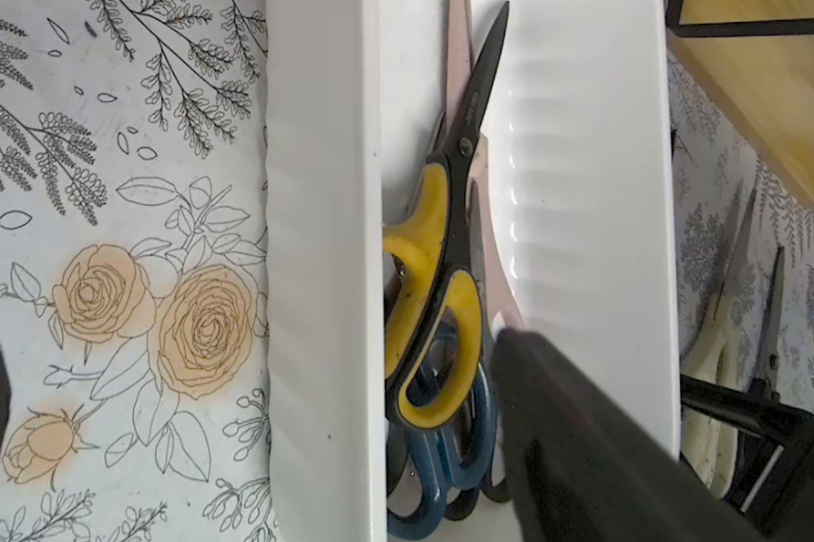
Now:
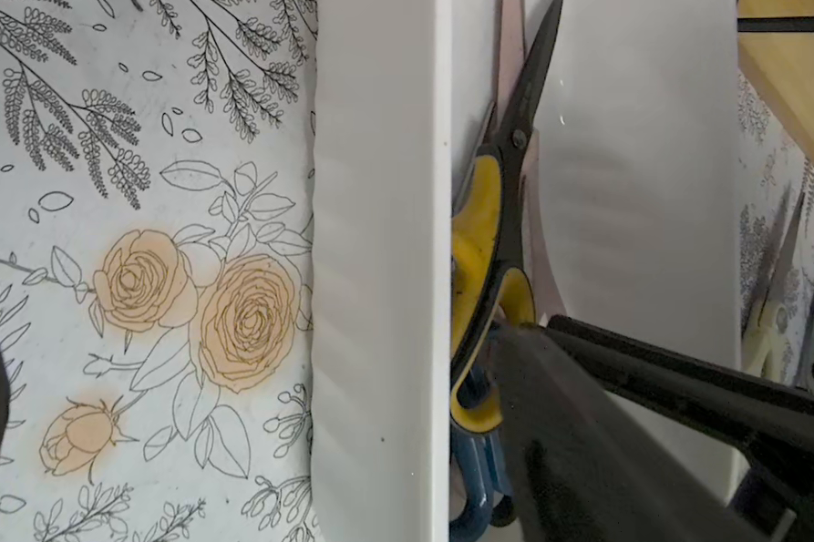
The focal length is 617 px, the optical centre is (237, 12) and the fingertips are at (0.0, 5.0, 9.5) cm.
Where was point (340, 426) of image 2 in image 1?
[294, 427]
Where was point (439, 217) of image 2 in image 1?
[371, 221]
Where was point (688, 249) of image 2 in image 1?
[631, 249]
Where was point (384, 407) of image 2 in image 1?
[330, 406]
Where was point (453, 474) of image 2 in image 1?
[402, 468]
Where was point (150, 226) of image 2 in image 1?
[108, 241]
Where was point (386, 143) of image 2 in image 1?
[324, 156]
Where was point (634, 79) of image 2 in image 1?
[578, 87]
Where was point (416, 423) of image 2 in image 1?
[354, 419]
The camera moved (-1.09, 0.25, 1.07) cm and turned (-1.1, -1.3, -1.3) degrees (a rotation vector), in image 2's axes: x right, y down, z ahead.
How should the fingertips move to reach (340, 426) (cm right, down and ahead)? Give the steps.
In image 1: (294, 427)
Lens distortion: small
Corrected for the turn = (294, 427) rotated by (1.1, 1.3, 1.3) degrees = (298, 412)
Parallax in x = 298 - 340 = -42 px
Pixels from centre = 298 - 237 = 61 px
Depth = (focal length × move right - pixels from centre × move ahead) / parallax = (617 × (-1.09) - 61 × 1.07) / (-42) = (-672.53 - 65.27) / (-42) = -737.8 / (-42) = 17.6 cm
Right of the camera ≈ 2.9 cm
Down from the camera ≈ 11.1 cm
Offset = (right, down, depth) - fingertips = (2.9, 11.1, 17.6) - (0.0, 5.0, 9.5) = (2.9, 6.1, 8.1) cm
Between the fingers? no
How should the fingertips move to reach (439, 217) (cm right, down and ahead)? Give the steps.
In image 1: (371, 221)
Lens distortion: small
Corrected for the turn = (371, 221) rotated by (1.1, 1.3, 1.3) degrees = (380, 212)
Parallax in x = 380 - 439 = -59 px
Pixels from centre = 380 - 237 = 143 px
Depth = (focal length × move right - pixels from centre × move ahead) / parallax = (617 × (-1.09) - 143 × 1.07) / (-59) = (-672.53 - 153.01) / (-59) = -825.54 / (-59) = 14.0 cm
Right of the camera ≈ 4.6 cm
Down from the camera ≈ 4.3 cm
Offset = (right, down, depth) - fingertips = (4.6, 4.3, 14.0) - (0.0, 5.0, 9.5) = (4.6, -0.7, 4.5) cm
Between the fingers? no
